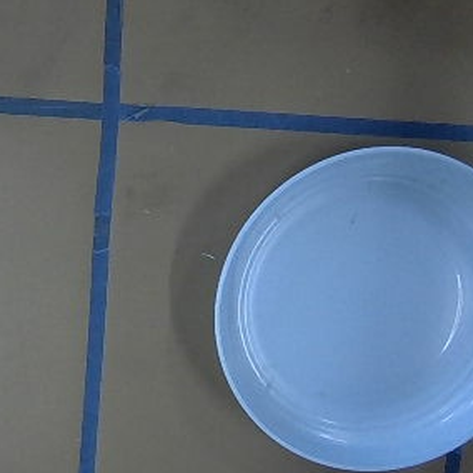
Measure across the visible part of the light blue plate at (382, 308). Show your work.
Actual size: about 20.1 cm
Edges: (379, 147), (379, 472)
Apparent size = 472 - 147 = 325 px
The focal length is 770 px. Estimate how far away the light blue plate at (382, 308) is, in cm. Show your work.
Distance = focal length * actual size / apparent size = 770 * 20.1 / 325 = 47.6 cm
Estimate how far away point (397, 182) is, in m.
0.465
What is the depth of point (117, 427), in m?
0.493
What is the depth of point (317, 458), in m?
0.474
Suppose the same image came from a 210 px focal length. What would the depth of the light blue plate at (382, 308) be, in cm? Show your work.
Distance = focal length * actual size / apparent size = 210 * 20.1 / 325 = 13.0 cm
